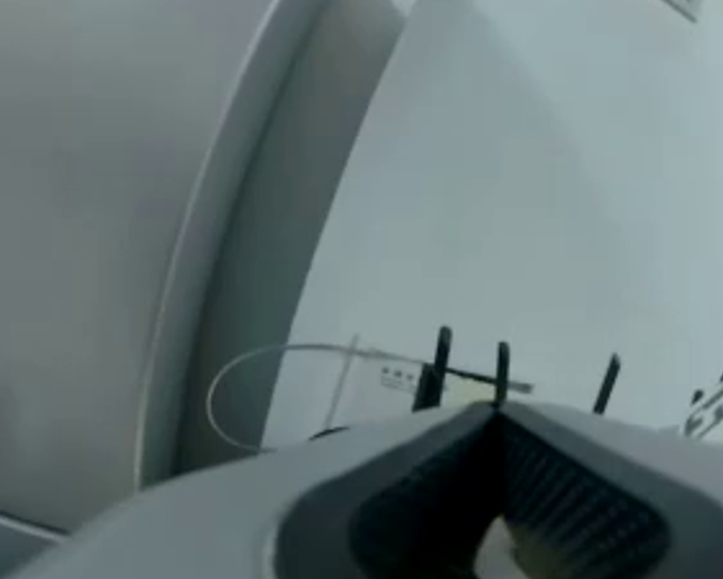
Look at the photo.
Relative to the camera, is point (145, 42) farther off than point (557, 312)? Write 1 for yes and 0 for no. 0
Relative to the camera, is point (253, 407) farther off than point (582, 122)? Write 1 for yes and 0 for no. 1
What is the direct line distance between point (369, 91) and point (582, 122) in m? 0.379
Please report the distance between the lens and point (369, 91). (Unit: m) 0.641
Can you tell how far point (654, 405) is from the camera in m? 0.612
